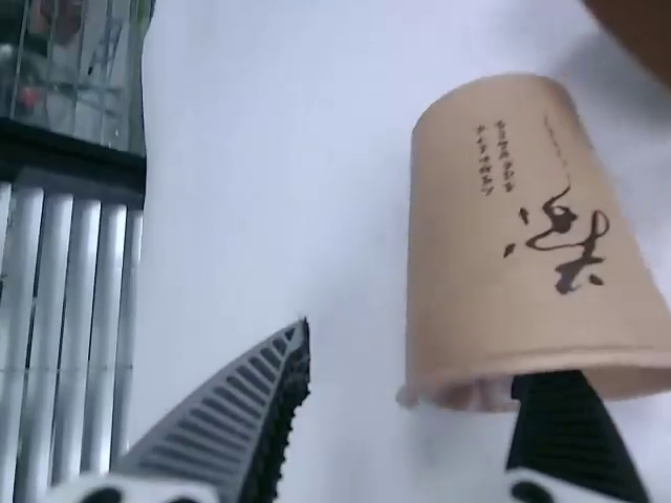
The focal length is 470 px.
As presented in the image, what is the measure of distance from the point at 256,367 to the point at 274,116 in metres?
0.21

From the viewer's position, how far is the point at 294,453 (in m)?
0.26

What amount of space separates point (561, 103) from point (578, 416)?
0.288 ft

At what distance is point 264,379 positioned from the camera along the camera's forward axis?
104 millimetres

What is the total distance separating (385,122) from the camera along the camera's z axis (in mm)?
222

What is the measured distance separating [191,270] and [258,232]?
0.09 meters

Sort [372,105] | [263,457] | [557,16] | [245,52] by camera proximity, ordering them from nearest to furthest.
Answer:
1. [263,457]
2. [557,16]
3. [372,105]
4. [245,52]

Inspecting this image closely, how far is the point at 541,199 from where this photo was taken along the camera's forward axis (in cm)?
11.3

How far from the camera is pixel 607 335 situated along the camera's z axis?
0.307ft

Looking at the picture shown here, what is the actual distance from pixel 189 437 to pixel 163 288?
32.2cm

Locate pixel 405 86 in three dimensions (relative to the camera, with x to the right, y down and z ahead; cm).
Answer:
(3.2, -7.6, 21.4)

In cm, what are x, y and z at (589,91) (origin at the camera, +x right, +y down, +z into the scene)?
(8.5, -5.4, 15.7)

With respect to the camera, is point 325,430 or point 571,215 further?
point 325,430

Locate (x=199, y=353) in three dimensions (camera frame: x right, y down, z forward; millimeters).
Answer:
(-96, 71, 339)

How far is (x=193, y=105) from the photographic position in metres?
0.37

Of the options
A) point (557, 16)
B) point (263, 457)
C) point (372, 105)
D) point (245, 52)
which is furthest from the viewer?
point (245, 52)

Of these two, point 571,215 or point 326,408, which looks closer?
point 571,215

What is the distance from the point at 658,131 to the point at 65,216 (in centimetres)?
45.8

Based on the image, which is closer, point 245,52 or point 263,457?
point 263,457

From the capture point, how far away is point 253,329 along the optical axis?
0.961ft

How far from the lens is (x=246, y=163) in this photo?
309 millimetres

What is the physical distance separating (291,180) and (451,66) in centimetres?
11.1

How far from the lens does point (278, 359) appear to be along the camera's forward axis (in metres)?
0.11
